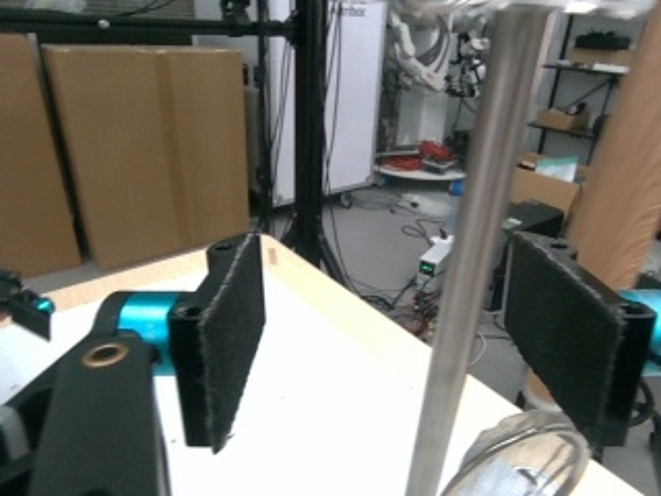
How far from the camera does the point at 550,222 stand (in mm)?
1757

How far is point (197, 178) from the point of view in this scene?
2.129m

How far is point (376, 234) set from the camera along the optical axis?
249.9 centimetres

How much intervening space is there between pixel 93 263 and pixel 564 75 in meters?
3.155

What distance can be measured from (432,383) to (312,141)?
1.420 m

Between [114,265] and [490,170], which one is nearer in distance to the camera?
[490,170]

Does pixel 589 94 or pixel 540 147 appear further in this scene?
pixel 540 147

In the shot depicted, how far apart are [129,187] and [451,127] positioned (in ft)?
8.378

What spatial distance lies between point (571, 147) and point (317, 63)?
225.8cm

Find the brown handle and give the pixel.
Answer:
(659, 125)

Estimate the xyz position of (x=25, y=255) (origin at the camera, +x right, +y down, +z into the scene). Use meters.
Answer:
(-1.281, 0.031, 1.895)

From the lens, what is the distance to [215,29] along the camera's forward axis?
1.287 m

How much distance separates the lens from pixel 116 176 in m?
1.907

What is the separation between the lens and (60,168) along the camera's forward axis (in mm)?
1912

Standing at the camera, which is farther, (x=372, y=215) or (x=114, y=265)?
(x=372, y=215)

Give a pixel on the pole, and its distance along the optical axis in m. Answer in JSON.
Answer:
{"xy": [469, 269], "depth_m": 0.188}

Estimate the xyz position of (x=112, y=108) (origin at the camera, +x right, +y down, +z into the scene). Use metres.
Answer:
(-0.873, -0.559, 1.803)

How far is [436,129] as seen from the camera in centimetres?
336.1

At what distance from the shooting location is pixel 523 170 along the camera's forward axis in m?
2.576
